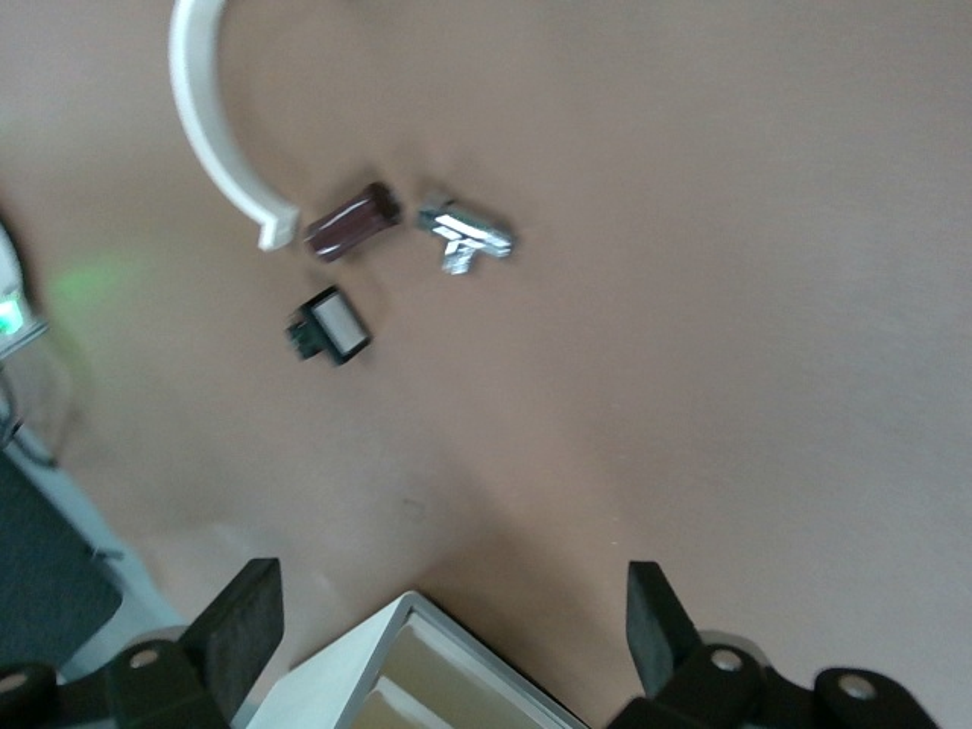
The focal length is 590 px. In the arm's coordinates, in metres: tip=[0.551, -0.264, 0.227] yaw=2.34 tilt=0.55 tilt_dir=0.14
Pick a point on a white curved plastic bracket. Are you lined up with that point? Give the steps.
White curved plastic bracket: at (193, 34)
Going straight down, the gripper lands at: (602, 290)
Offset right in the image: about -0.252 m
Offset up in the image: about 0.138 m
Image right, in the arm's axes = (cos(yaw), sin(yaw)) = (cos(2.34), sin(2.34)) = (-0.696, 0.718)
Image up, in the arm's axes = (-sin(yaw), cos(yaw)) = (-0.718, -0.696)
Move = offset right * image right + offset up * image up = -0.252 * (-0.696, 0.718) + 0.138 * (-0.718, -0.696) = (0.076, -0.277) m
Goal = tip + move = (0.551, -0.264) + (0.076, -0.277) = (0.627, -0.541) m
Distance to move = sqrt(0.076^2 + (-0.277)^2) = 0.287 m
Lined up (within 0.02 m)? 0.287 >= 0.02, so no
